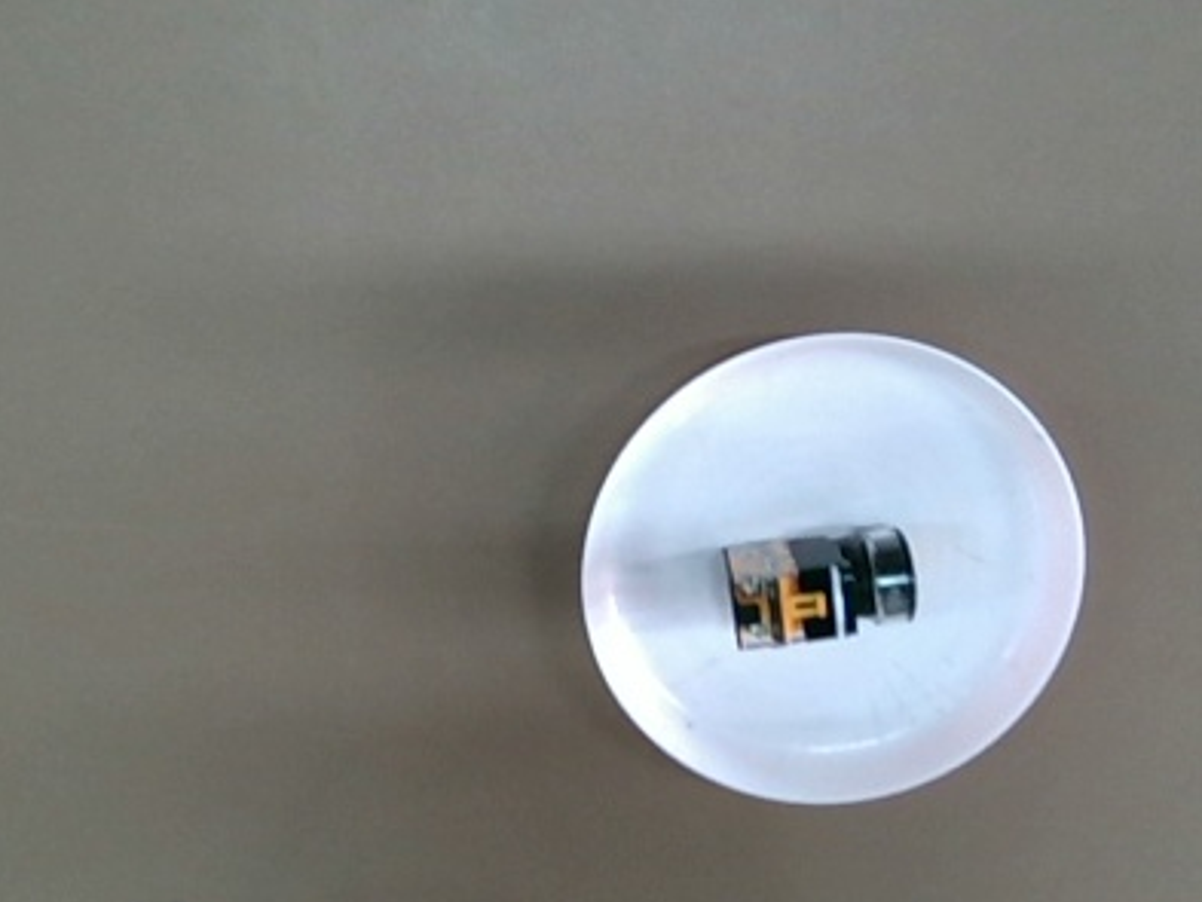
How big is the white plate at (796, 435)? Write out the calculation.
True size ≈ 18.5 cm
Opposite edges: (582, 568), (1081, 568)
Size in pixels = 1081 - 582 = 499 px
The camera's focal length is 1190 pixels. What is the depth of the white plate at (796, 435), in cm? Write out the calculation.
Depth = focal length · true size / size in pixels = 1190 · 18.5 / 499 = 44.1 cm
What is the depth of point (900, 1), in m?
0.39
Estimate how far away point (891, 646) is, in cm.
46.4
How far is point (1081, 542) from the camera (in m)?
0.43
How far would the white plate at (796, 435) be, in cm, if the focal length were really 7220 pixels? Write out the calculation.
Depth = focal length · true size / size in pixels = 7220 · 18.5 / 499 = 267.7 cm
